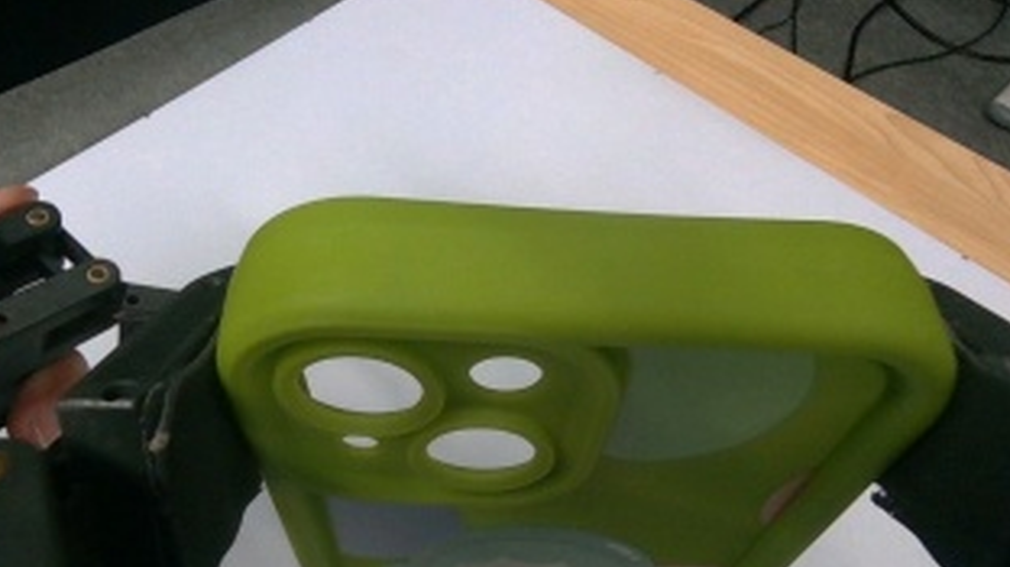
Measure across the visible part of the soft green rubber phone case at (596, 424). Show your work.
Actual size ≈ 7.3 cm
Opposite edges: (244, 424), (924, 424)
Size in pixels = 924 − 244 = 680 px
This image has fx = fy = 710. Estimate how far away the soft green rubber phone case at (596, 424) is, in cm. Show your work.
Distance = focal length × actual size / size in pixels = 710 × 7.3 / 680 = 7.6 cm
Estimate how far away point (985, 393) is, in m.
0.07
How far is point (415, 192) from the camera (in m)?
0.39
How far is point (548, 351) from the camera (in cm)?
6.8
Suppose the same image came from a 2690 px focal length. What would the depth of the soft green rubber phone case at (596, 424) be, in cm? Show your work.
Distance = focal length × actual size / size in pixels = 2690 × 7.3 / 680 = 28.9 cm
